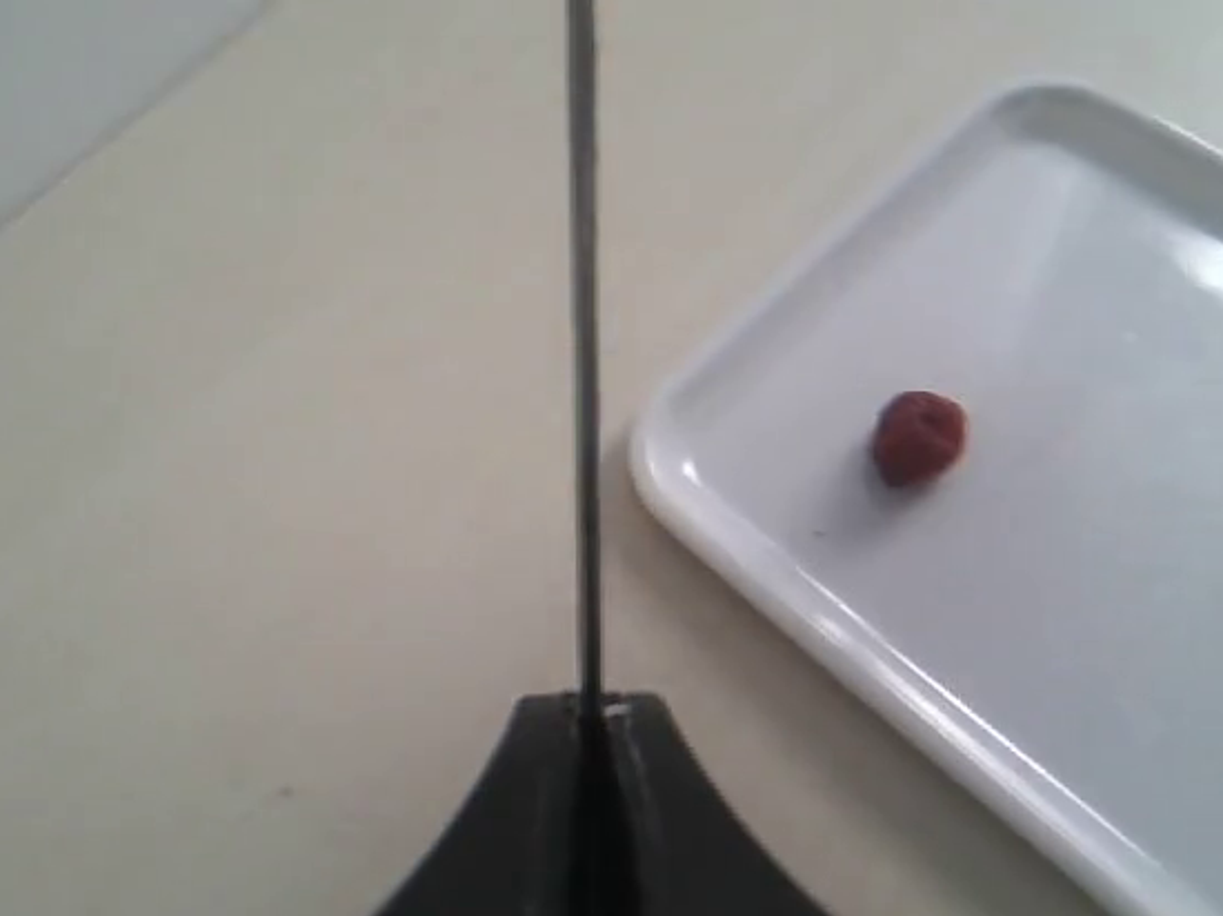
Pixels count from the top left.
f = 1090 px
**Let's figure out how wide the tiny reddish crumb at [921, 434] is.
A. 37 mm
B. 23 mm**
B. 23 mm

